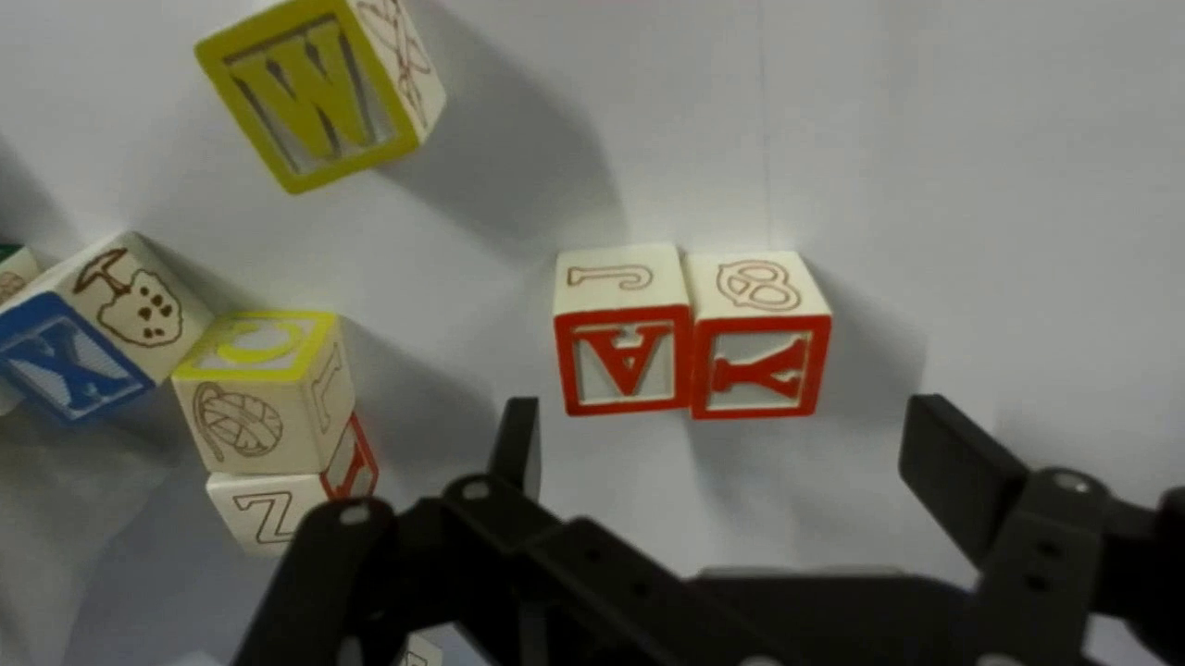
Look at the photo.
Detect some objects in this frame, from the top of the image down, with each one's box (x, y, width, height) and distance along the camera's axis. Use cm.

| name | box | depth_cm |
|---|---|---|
| wooden alphabet block | [195, 0, 250, 193] | 12.0 |
| wooden alphabet block | [0, 233, 212, 190] | 14.8 |
| wooden alphabet block | [554, 245, 138, 170] | 15.1 |
| wooden alphabet block | [0, 245, 41, 170] | 16.4 |
| wooden alphabet block | [684, 252, 147, 167] | 15.2 |
| wooden alphabet block | [173, 312, 183, 163] | 15.9 |
| wooden alphabet block | [206, 415, 173, 140] | 18.1 |

